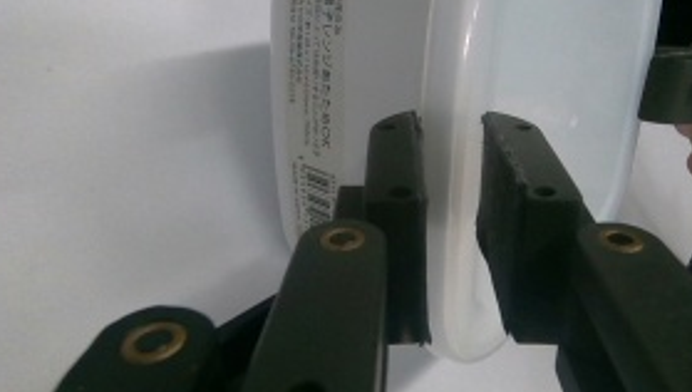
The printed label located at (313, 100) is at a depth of 15.8 centimeters.
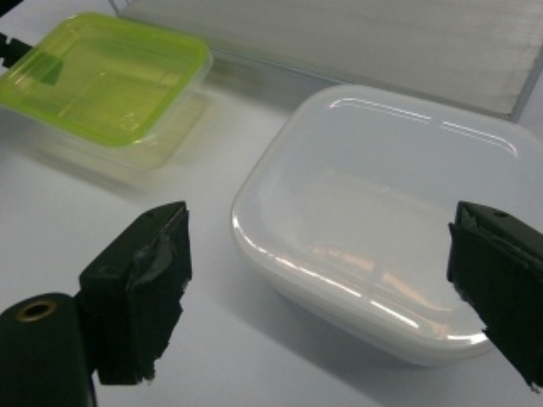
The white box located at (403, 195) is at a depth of 22.8 centimeters.
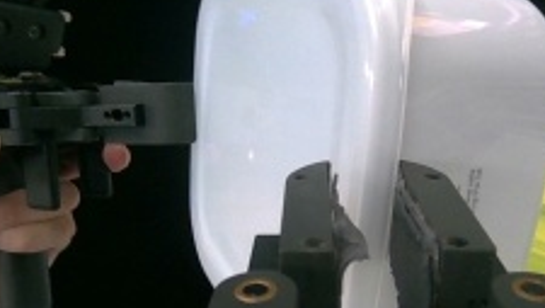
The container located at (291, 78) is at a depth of 14.1 centimeters.
